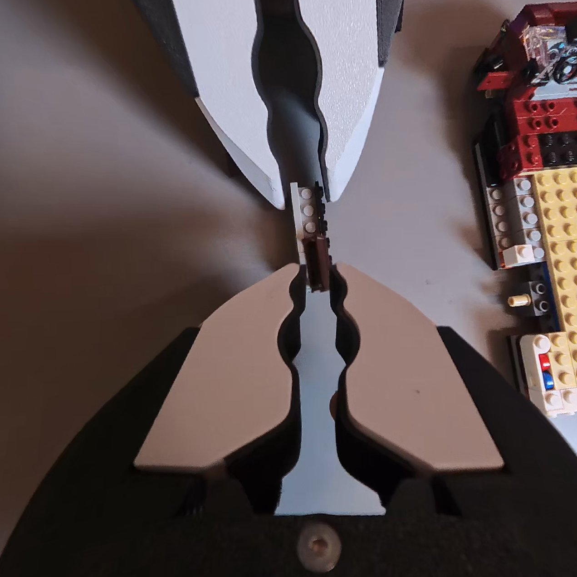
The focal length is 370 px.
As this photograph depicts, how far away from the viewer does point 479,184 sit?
0.586ft

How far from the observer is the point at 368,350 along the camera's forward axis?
0.086 metres

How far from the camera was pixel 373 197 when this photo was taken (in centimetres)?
17.9

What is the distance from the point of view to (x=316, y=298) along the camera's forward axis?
0.173 m

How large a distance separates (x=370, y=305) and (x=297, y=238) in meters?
0.074

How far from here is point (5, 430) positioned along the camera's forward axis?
0.169 m

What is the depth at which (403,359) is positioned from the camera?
8.3cm

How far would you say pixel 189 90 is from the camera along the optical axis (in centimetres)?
13.8

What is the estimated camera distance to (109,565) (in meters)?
0.050

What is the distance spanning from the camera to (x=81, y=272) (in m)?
0.177

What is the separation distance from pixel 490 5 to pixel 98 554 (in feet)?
0.897

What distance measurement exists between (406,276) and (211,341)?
113mm

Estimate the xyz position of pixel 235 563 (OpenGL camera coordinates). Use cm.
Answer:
(-0.6, -3.6, -4.8)

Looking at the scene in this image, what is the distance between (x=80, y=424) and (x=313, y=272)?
122mm

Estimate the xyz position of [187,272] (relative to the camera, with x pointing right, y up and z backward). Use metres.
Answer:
(-0.046, 0.007, -0.176)

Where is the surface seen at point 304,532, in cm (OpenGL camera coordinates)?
(0.3, -3.4, -5.1)
